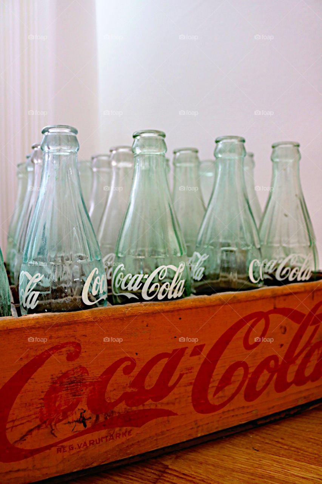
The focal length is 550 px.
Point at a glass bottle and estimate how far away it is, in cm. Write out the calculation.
Pixel: (61, 236)
Edge pixels: (60, 124), (61, 311)
Apparent span = √((61 − 60)² + (311 − 124)²) = 187 px
Physical span ≈ 13.5 cm
Distance = focal length × physical span ÷ apparent span = 550 × 13.5 ÷ 187 = 39.7 cm
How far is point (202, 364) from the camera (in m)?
0.41
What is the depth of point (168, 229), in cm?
43.5
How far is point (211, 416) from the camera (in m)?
0.42
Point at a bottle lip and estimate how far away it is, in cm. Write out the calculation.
Pixel: (59, 129)
Edge pixels: (42, 129), (77, 130)
Apparent span = √((77 − 42)² + (130 − 129)²) = 35 px
Physical span ≈ 2.5 cm
Distance = focal length × physical span ÷ apparent span = 550 × 2.5 ÷ 35 = 39.3 cm
